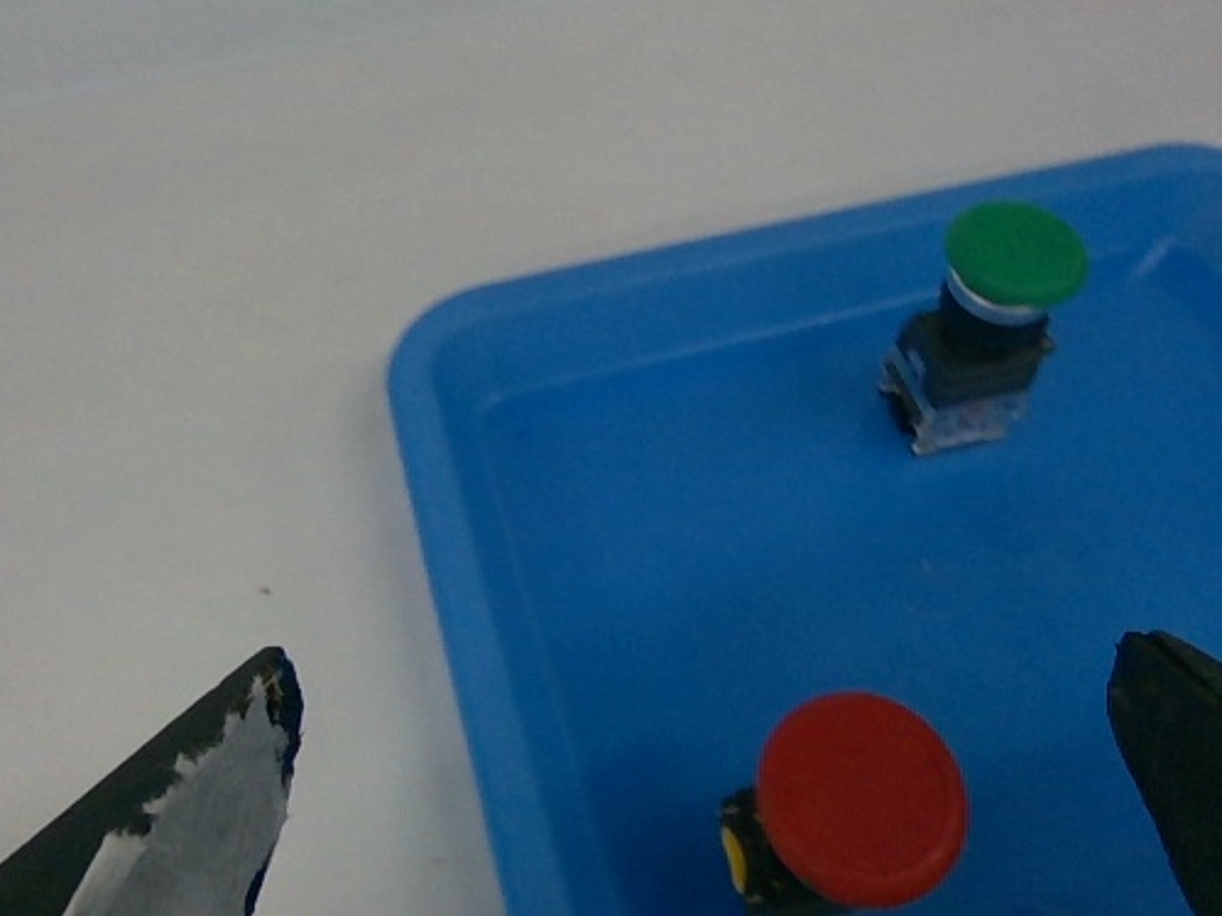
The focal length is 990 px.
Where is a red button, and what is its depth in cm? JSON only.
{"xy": [865, 802], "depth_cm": 17.9}
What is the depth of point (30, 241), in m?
0.373
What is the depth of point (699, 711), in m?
0.265
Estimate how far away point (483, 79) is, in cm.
43.9
